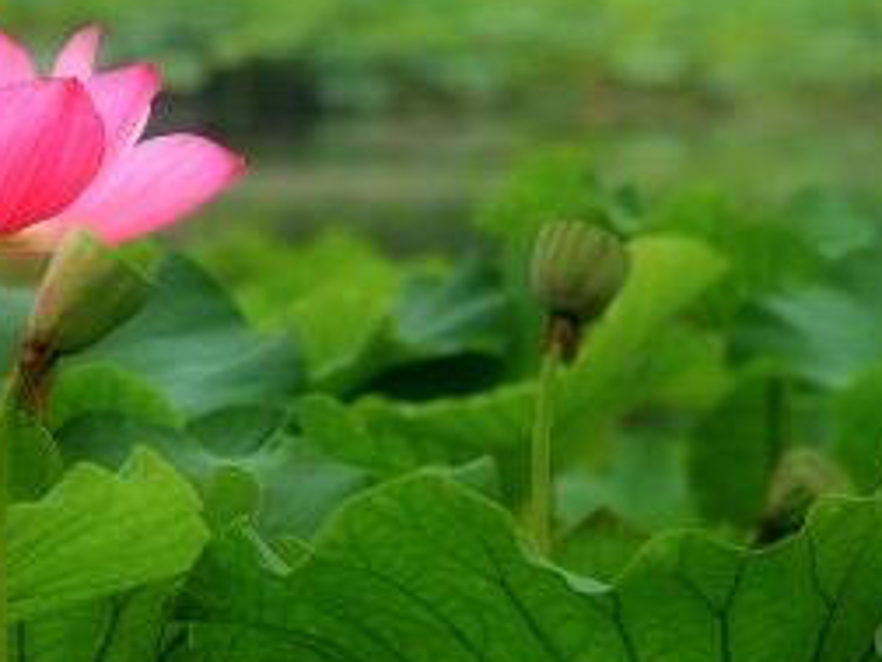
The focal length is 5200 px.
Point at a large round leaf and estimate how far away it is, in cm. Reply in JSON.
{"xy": [589, 649], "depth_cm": 207.4}
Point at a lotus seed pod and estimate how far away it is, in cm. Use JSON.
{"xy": [85, 295], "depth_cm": 201.4}
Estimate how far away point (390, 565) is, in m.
2.065
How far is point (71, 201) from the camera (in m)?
2.149
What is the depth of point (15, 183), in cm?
212.5
